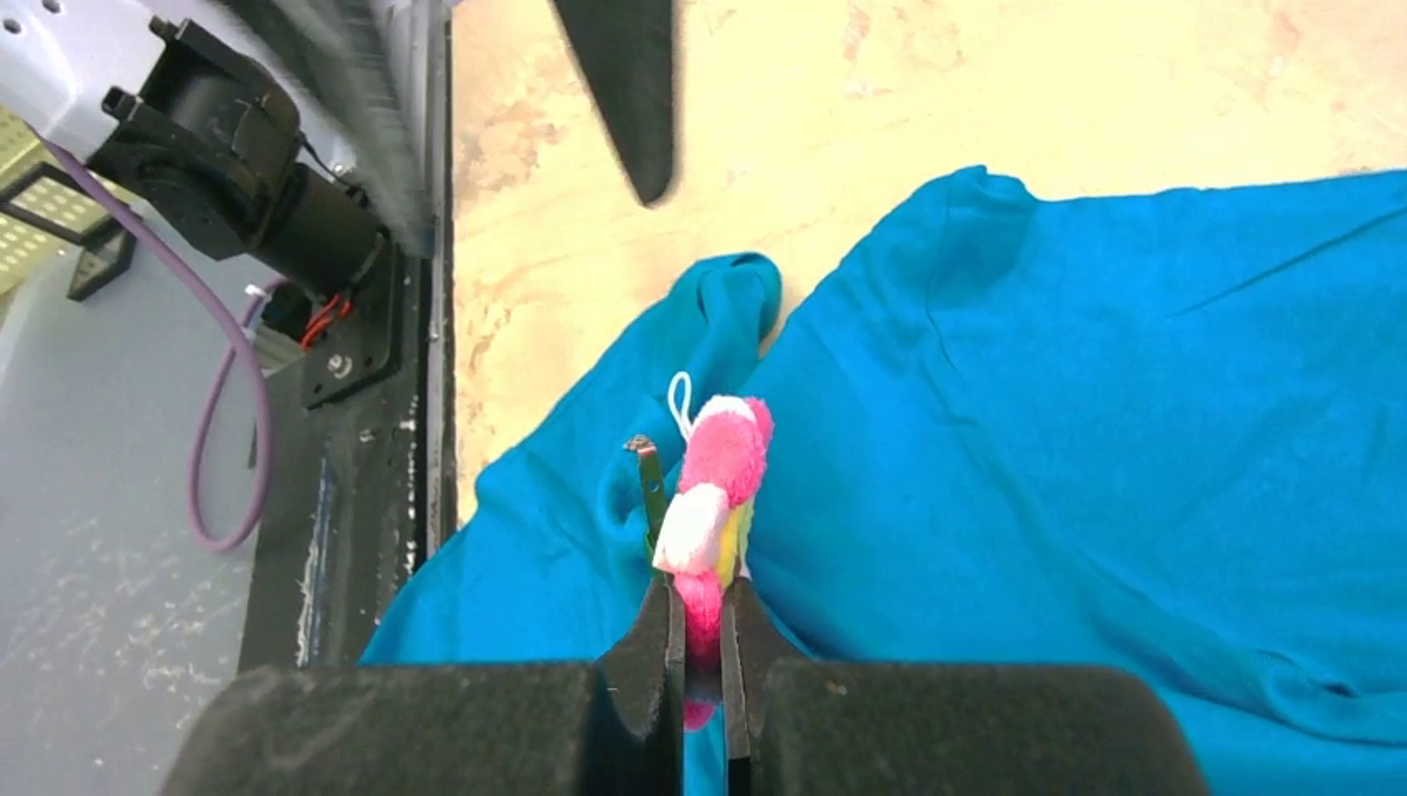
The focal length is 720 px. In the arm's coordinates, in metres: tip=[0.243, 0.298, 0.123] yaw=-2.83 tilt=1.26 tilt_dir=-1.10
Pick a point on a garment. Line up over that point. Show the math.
Garment: pixel (1082, 385)
Spot straight below the gripper: (705, 584)
Offset right in the picture ≈ 0.086 m
Offset up in the picture ≈ 0.079 m
Picture right, in the arm's axes = (cos(yaw), sin(yaw)) = (cos(-2.83), sin(-2.83)) = (-0.952, -0.307)
Picture up, in the arm's axes = (-sin(yaw), cos(yaw)) = (0.307, -0.952)
Move = offset right × picture right + offset up × picture up = 0.086 × (-0.952, -0.307) + 0.079 × (0.307, -0.952) = (-0.058, -0.102) m
Goal = tip + move = (0.243, 0.298) + (-0.058, -0.102) = (0.185, 0.196) m
Distance to move = √((-0.058)² + (-0.102)²) = 0.117 m
Lined up to begin with (within 0.02 m)? 0.117 ≥ 0.02, so no
